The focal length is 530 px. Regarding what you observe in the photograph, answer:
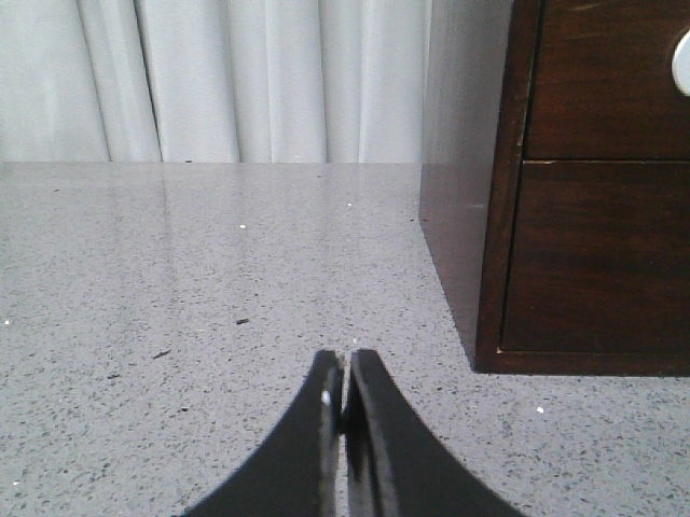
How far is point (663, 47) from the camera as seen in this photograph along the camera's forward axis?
0.738 feet

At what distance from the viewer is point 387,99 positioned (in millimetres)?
701

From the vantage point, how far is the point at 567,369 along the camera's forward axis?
0.28 m

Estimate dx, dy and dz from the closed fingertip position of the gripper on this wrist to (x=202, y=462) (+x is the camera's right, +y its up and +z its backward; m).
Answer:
(-0.060, -0.063, -0.110)

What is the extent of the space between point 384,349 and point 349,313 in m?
0.04

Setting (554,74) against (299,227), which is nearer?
(554,74)

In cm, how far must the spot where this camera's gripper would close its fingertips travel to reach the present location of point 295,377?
17.2

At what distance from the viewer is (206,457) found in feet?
0.75

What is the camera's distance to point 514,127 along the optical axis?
23.8cm

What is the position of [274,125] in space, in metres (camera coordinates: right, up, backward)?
(-0.095, 0.149, -0.711)

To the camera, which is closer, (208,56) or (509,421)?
(509,421)

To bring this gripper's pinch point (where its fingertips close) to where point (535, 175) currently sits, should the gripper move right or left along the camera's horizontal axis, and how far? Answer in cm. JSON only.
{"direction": "right", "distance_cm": 8.7}

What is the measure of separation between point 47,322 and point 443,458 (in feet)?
1.08

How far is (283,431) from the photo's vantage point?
0.263 feet

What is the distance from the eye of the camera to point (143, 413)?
0.839 feet

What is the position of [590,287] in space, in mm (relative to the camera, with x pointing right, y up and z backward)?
(120, -24, -262)

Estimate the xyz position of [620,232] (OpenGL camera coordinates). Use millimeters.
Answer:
(129, 2, -252)

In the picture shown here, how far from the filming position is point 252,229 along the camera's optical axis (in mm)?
490

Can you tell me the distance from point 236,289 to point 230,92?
39.6 cm

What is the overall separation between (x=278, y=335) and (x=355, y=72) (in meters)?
0.46

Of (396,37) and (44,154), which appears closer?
(396,37)

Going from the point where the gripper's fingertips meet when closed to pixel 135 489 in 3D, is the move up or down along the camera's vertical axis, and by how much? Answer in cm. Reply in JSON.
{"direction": "down", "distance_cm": 6.7}

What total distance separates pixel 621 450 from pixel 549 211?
0.11 m

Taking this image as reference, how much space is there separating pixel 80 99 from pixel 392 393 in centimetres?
72.6

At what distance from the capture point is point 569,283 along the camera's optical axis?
26.2 cm

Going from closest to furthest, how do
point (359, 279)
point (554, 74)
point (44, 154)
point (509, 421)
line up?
point (554, 74) → point (509, 421) → point (359, 279) → point (44, 154)

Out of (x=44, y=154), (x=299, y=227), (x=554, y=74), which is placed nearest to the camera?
(x=554, y=74)
